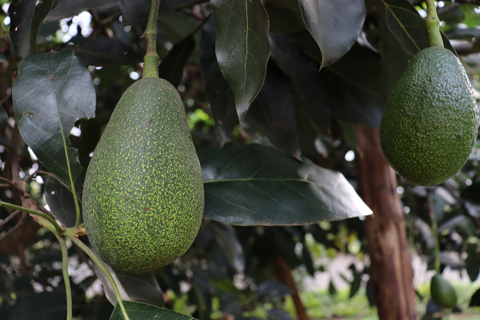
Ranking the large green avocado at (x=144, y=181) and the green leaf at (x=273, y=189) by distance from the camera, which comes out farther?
green leaf

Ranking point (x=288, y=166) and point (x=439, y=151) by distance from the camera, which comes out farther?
point (x=288, y=166)

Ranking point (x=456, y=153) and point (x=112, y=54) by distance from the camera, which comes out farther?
point (x=112, y=54)

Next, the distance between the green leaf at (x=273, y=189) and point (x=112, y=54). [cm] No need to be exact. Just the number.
19

